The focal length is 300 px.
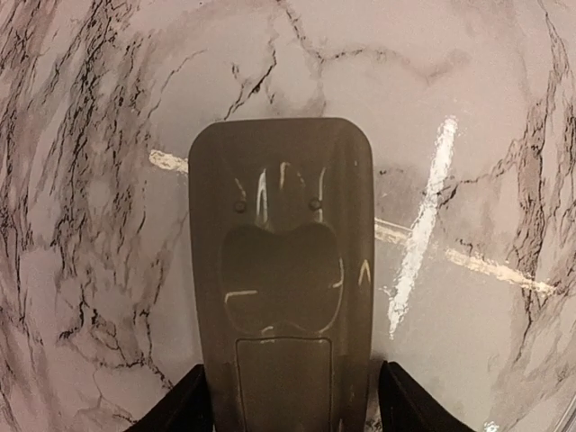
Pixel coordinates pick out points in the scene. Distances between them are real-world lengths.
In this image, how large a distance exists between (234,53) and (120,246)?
0.249 feet

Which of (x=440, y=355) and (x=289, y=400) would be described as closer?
(x=289, y=400)

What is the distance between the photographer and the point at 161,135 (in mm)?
91

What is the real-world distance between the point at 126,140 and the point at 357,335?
3.72 inches

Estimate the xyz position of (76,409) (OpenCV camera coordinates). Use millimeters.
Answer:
(-102, 87, 99)

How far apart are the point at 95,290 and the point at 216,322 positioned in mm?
59

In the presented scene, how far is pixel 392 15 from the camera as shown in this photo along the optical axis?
87 mm

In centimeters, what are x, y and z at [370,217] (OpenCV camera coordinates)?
(1.9, -0.1, 7.3)

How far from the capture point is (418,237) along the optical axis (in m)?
0.092

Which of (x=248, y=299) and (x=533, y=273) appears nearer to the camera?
(x=248, y=299)

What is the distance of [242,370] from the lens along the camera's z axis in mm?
71

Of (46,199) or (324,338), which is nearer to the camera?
(324,338)

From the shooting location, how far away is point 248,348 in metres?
0.071

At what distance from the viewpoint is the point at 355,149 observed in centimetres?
7.0

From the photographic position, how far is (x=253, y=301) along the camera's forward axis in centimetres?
7.0

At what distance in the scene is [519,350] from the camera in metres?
0.094

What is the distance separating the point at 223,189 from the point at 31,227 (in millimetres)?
95

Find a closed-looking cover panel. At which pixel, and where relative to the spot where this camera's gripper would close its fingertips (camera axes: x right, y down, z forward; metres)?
[283, 270], offset (-0.003, -0.042, -0.024)
